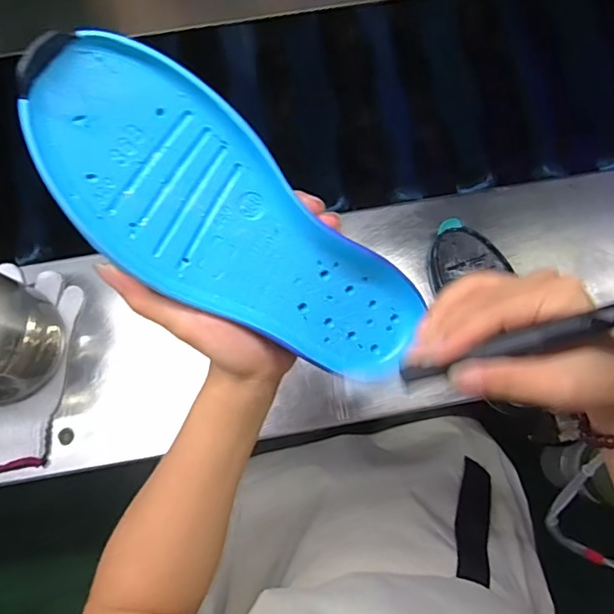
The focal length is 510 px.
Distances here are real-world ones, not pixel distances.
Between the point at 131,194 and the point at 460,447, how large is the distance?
1.444ft

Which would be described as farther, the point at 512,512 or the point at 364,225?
the point at 364,225

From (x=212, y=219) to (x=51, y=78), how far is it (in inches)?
3.65

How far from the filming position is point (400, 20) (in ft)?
2.384

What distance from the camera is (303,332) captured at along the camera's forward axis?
303mm

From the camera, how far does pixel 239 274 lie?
28.0cm

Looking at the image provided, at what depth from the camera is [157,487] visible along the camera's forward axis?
1.043ft

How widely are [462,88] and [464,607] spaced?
0.643 meters

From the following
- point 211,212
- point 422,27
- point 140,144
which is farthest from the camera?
point 422,27

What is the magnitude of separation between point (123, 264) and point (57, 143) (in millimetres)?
60

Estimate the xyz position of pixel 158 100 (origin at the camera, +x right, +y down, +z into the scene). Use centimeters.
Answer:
(-6.9, -9.6, 23.6)

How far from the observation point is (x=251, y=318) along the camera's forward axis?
285mm

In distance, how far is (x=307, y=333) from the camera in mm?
304

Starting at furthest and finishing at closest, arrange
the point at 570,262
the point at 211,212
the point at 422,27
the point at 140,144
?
the point at 422,27 > the point at 570,262 > the point at 211,212 > the point at 140,144

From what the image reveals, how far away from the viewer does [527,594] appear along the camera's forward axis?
0.427 m

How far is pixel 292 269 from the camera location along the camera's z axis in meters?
0.291

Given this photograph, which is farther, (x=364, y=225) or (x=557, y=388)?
(x=364, y=225)

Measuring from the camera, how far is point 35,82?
0.679 ft

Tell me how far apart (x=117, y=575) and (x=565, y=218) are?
0.588 m

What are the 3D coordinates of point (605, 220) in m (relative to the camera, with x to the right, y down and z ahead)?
(0.362, -0.106, 0.611)

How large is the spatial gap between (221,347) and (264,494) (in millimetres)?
272

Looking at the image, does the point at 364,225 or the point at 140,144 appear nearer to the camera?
the point at 140,144

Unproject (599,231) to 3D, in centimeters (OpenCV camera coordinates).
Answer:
(35.5, -9.3, 61.2)
